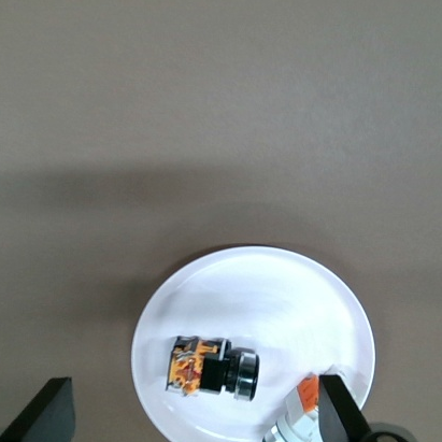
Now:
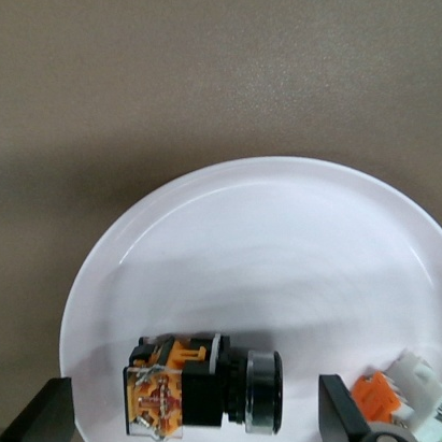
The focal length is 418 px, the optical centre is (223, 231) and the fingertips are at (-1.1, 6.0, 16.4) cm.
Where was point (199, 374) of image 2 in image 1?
[214, 359]
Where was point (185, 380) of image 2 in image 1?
[205, 362]
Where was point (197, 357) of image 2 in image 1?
[212, 351]
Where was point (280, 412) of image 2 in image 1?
[254, 389]
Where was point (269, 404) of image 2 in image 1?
[249, 383]
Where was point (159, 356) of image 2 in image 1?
[190, 347]
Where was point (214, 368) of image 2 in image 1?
[222, 357]
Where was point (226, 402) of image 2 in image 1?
[225, 379]
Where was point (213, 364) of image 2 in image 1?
[222, 355]
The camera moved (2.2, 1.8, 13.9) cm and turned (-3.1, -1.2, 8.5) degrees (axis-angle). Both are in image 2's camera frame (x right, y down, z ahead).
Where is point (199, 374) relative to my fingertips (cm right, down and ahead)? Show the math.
In image 1: (214, 359)
Lens distortion: small
Without the rotation = (214, 359) rotated by (3.1, 1.2, -8.5) degrees = (240, 334)
Disparity in x = 240 - 199 = 41 px
Pixels from centre = 240 - 223 = 17 px
Depth = (focal length * move right - pixels from centre * move ahead) / disparity = (418 * 2.2 - 17 * 13.9) / 41 = (919.6 - 236.3) / 41 = 683.3 / 41 = 16.7 cm
Right of the camera = (x - centre x) * depth / focal length = (199 - 223) * 16.7 / 418 = -1.0 cm
Down from the camera = (y - centre y) * depth / focal length = (374 - 231) * 16.7 / 418 = 5.7 cm
From the fingertips = (right, down, depth) - fingertips = (-1.0, 5.7, 16.7) - (-1.1, 6.0, 16.4) = (0.1, -0.3, 0.3) cm
Between the fingers? yes
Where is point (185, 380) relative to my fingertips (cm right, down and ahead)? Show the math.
In image 1: (205, 362)
Lens distortion: small
Without the rotation = (205, 362) rotated by (3.1, 1.2, -8.5) degrees = (232, 338)
Disparity in x = 232 - 185 = 47 px
Pixels from centre = 232 - 223 = 9 px
Depth = (focal length * move right - pixels from centre * move ahead) / disparity = (418 * 2.2 - 9 * 13.9) / 47 = (919.6 - 125.1) / 47 = 794.5 / 47 = 16.9 cm
Right of the camera = (x - centre x) * depth / focal length = (185 - 223) * 16.9 / 418 = -1.5 cm
Down from the camera = (y - centre y) * depth / focal length = (380 - 231) * 16.9 / 418 = 6.0 cm
From the fingertips = (right, down, depth) - fingertips = (-1.5, 6.0, 16.9) - (-1.1, 6.0, 16.4) = (-0.4, 0.0, 0.5) cm
Between the fingers? maybe
